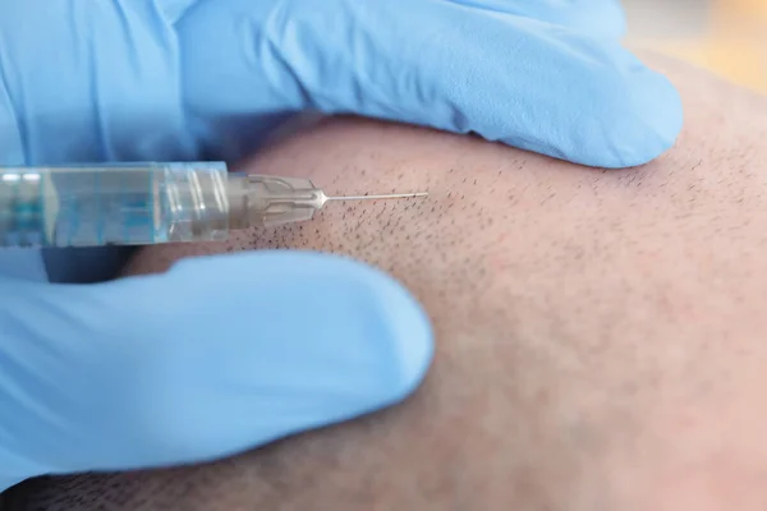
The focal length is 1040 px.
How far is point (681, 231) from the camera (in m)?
0.122
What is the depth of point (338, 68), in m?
0.131
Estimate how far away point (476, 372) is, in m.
0.105
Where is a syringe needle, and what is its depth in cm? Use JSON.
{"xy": [380, 197], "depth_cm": 12.4}
